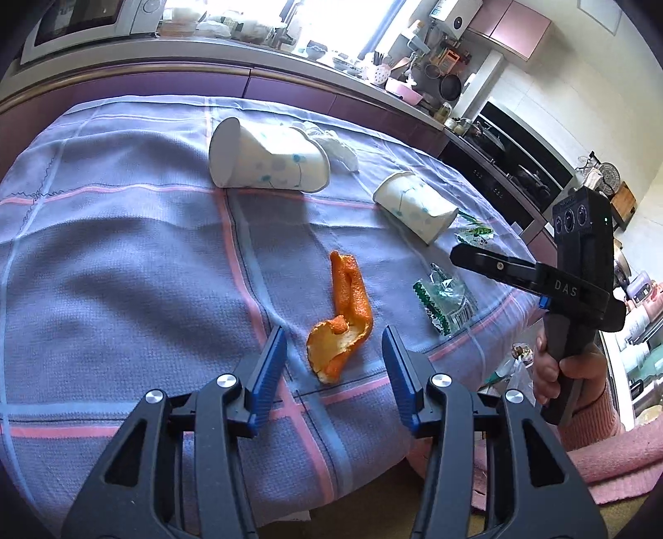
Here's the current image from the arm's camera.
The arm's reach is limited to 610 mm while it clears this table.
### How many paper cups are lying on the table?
There are two paper cups on the table.

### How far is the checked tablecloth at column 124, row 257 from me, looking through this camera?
The camera is 10 cm from the checked tablecloth at column 124, row 257.

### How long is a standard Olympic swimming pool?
50 metres

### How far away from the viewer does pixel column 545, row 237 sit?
115 cm, roughly.

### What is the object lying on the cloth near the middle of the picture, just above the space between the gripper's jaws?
A piece of orange peel

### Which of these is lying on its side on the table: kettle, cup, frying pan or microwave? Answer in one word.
Cup

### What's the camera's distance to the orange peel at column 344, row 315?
That's 14 cm.

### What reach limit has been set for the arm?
610 mm

